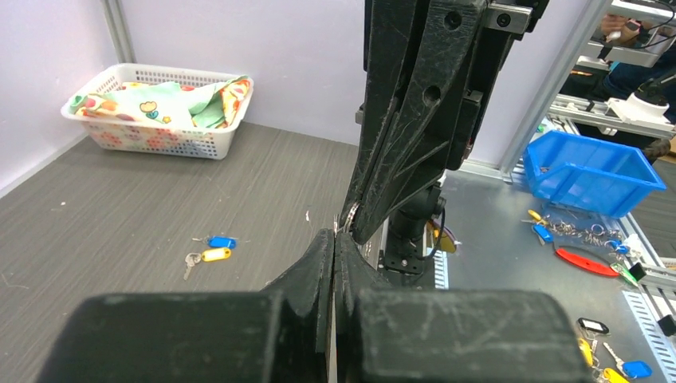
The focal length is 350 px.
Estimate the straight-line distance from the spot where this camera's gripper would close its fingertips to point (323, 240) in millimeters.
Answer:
24

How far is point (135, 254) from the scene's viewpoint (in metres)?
0.579

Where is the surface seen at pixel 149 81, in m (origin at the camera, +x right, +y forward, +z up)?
(-0.477, 0.866, 0.283)

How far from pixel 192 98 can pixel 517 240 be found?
0.759m

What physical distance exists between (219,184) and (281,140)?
0.219 m

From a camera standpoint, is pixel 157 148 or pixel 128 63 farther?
pixel 128 63

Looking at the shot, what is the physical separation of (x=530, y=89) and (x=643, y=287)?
1.506ft

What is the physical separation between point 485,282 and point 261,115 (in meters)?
0.671

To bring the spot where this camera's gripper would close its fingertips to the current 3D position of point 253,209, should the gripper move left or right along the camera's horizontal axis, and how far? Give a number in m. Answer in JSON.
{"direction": "left", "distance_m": 0.165}

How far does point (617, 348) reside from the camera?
558 mm

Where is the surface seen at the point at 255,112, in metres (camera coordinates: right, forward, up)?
(-0.221, 0.924, 0.219)

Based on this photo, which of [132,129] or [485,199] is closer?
[132,129]

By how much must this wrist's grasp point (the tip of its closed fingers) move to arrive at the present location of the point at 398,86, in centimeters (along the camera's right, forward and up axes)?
(3.1, 1.3, 6.8)

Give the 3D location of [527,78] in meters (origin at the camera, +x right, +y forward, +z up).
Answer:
(0.419, 0.754, 0.254)

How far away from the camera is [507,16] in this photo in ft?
0.490

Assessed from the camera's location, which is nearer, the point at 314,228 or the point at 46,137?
the point at 314,228

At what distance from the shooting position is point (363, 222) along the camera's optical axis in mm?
168

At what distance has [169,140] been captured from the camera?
0.722 m

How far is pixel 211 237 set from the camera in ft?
2.053

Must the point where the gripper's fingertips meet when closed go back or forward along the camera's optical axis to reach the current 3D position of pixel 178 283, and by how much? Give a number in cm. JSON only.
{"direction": "forward", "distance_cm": 39.7}

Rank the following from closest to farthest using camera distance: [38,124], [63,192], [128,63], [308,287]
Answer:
[308,287], [63,192], [38,124], [128,63]

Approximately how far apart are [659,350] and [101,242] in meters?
0.954

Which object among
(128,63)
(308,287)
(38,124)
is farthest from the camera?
(128,63)

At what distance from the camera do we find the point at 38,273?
0.532m

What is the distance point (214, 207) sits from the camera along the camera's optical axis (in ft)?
2.230

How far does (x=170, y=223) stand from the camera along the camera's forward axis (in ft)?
2.088

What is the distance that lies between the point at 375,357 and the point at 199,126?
80.2 cm
